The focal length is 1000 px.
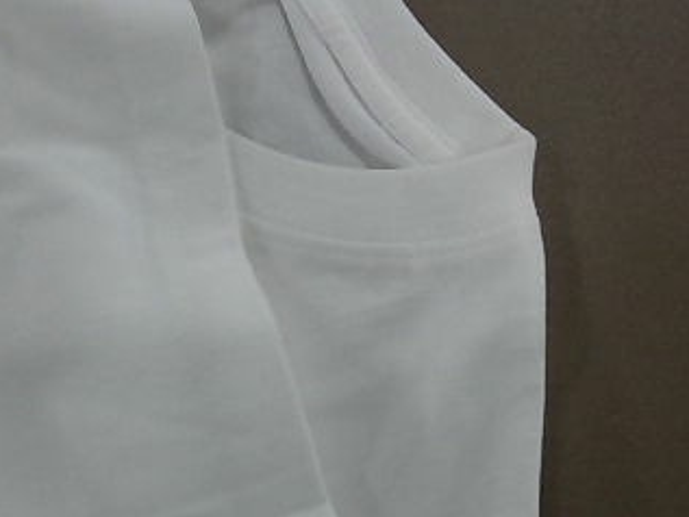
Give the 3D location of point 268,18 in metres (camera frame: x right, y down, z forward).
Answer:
(-0.021, -0.068, 0.287)

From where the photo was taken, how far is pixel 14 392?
9.83 inches

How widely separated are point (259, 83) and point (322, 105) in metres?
0.019

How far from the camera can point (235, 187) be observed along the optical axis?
0.274m

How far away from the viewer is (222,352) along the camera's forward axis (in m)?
0.238

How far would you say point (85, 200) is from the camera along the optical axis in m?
0.272

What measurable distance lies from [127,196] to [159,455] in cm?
7.3

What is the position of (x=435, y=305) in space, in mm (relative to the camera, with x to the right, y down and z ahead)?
(24, 12, 259)

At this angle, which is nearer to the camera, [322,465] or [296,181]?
[322,465]

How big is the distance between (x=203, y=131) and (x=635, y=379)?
0.434 ft

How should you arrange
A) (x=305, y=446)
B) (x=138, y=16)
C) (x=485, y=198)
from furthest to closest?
(x=138, y=16) > (x=485, y=198) > (x=305, y=446)

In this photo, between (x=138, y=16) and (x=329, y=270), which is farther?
(x=138, y=16)

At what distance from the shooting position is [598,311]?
25.8cm

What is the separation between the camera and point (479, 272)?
259 mm

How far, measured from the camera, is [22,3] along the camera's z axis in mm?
292

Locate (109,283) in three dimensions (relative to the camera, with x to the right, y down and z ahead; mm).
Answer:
(-58, 6, 256)

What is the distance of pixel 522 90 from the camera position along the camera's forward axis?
27.7 centimetres

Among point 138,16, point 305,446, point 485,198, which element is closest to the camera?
point 305,446

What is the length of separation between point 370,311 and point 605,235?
6.6 centimetres

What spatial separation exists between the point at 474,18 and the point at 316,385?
0.113 metres

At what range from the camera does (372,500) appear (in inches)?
9.74

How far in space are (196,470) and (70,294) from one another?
58 millimetres
